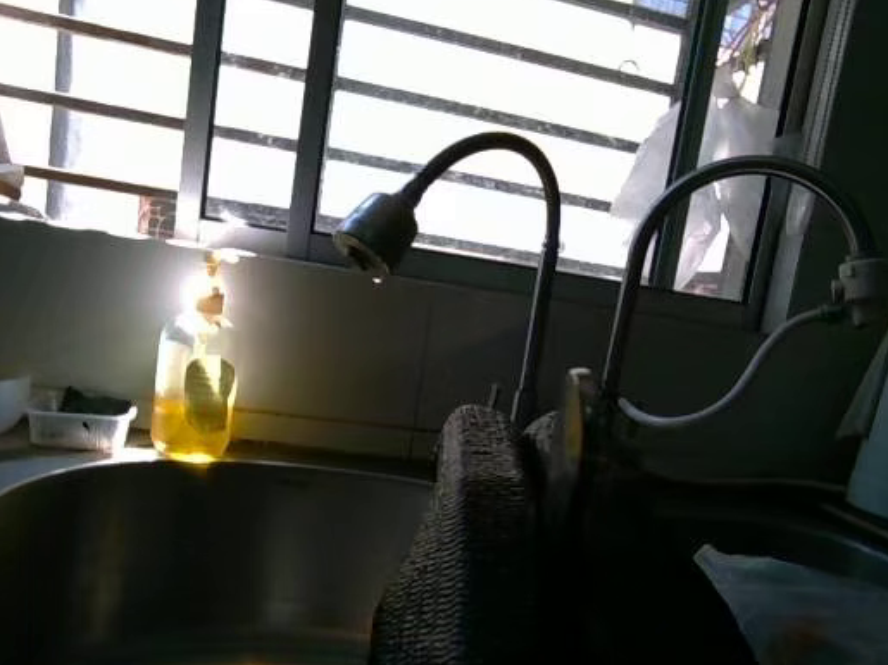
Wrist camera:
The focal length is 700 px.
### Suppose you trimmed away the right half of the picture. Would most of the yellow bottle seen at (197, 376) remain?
yes

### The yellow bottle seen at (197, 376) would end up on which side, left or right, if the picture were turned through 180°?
right

